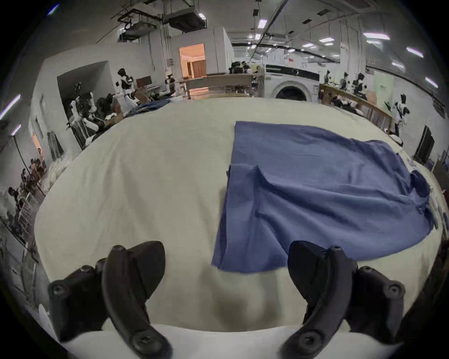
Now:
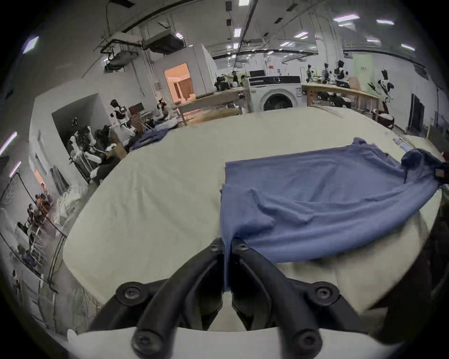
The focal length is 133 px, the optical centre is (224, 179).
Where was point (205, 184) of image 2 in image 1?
[190, 159]
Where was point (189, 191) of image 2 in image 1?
[167, 164]
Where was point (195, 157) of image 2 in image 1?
[188, 127]
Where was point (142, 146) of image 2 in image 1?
[136, 114]
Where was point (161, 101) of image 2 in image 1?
[170, 76]
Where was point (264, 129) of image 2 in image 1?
[276, 112]
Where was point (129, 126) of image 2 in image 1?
[133, 97]
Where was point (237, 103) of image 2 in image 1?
[248, 91]
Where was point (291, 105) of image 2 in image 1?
[305, 100]
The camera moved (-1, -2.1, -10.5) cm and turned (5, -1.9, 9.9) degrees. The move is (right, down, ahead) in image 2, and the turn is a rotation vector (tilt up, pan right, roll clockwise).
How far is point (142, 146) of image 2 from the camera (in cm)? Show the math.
Same point in image 1: (136, 114)
Lens distortion: too large to triangulate
Depth by eye ≈ 84.1 cm
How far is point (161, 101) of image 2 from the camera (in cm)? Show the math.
Same point in image 1: (170, 76)
Lens distortion: too large to triangulate
Depth by eye ≈ 301.3 cm
